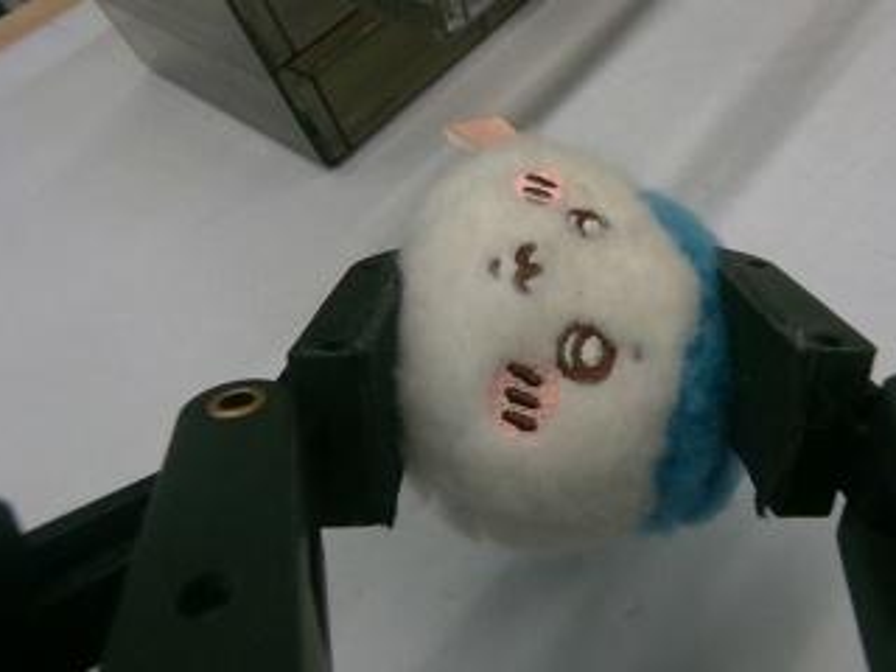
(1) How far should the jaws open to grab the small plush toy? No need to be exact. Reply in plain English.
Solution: From the image, the width of the small plush toy is estimated at 51 mm.
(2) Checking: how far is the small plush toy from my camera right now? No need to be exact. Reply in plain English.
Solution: Measured from the camera, the small plush toy is 90 mm away.
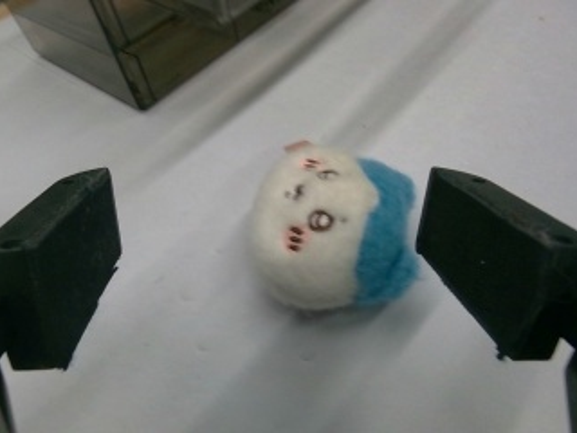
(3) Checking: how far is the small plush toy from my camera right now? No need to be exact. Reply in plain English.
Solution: Measured from the camera, the small plush toy is 117 mm away.
